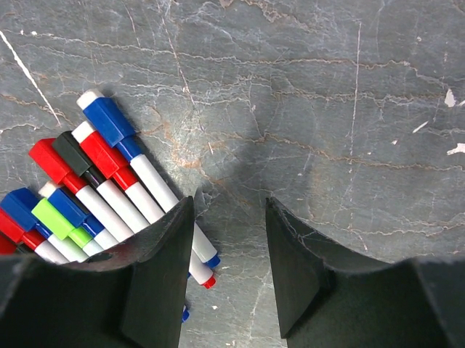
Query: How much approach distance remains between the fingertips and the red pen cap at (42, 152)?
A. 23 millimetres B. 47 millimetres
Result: A
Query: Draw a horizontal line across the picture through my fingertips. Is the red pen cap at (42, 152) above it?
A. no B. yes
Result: B
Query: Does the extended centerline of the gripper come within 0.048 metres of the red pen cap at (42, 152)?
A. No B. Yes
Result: A
